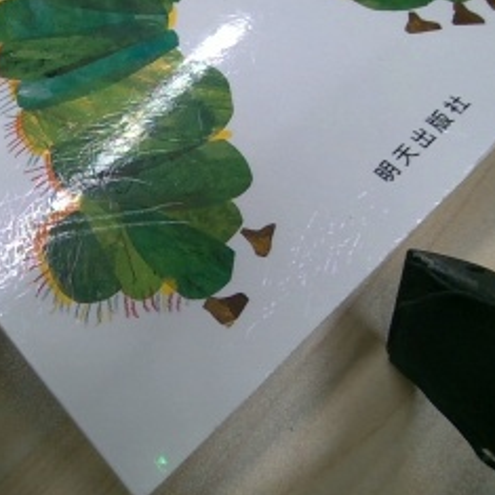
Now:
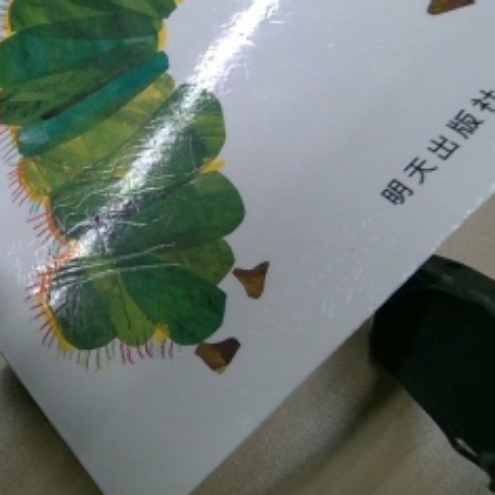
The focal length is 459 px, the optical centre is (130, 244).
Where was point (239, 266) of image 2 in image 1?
moved
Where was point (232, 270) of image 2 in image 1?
moved
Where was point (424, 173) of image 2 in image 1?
moved
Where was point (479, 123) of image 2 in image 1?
moved
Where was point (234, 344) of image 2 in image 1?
moved
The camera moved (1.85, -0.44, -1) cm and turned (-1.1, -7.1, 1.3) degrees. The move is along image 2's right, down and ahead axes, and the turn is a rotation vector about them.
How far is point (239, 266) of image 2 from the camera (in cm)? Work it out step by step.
Same point in image 1: it moved, so can't triangulate
Estimated depth ≈ 7.8 cm
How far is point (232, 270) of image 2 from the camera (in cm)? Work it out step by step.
Same point in image 1: it moved, so can't triangulate
Estimated depth ≈ 7.8 cm
